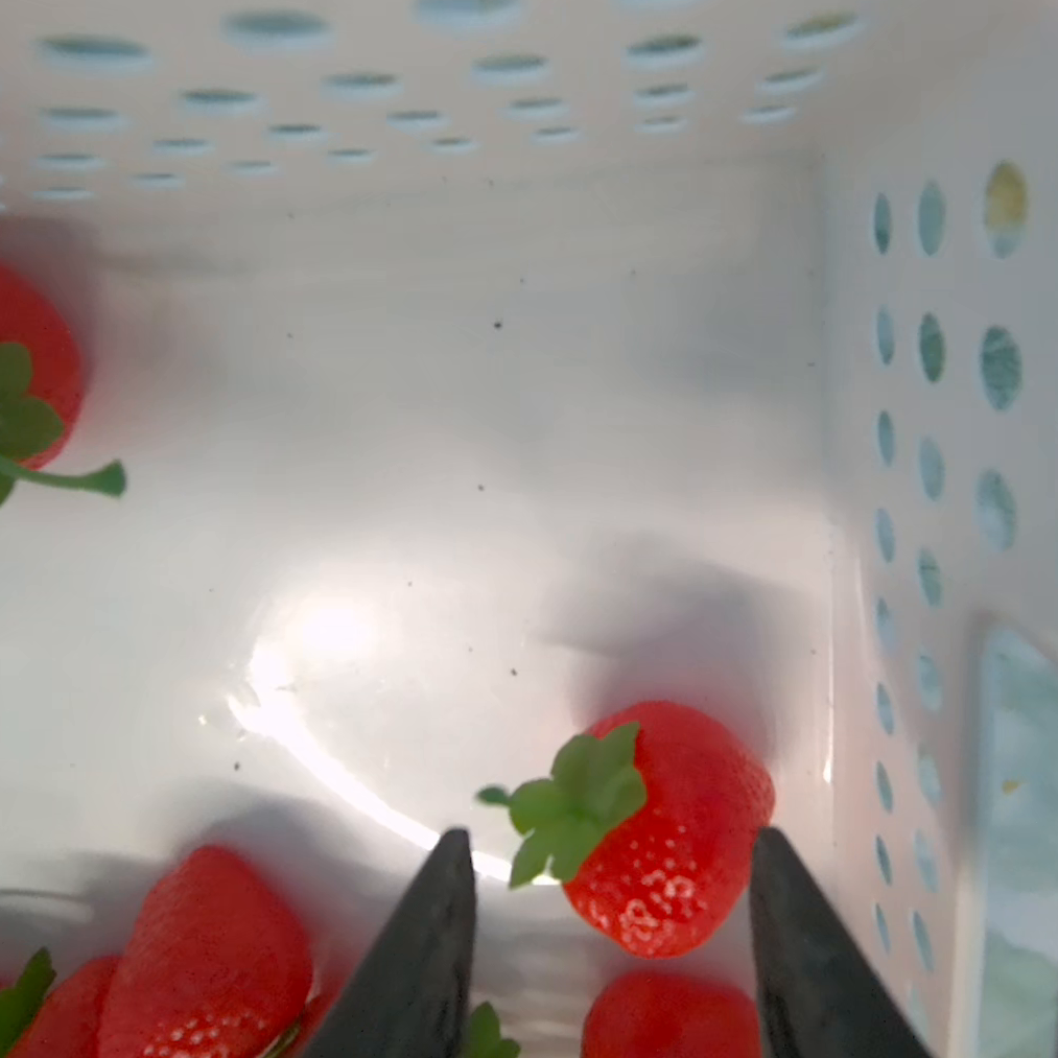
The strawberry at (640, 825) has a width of 41 mm.
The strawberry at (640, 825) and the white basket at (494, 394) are 75 mm apart.
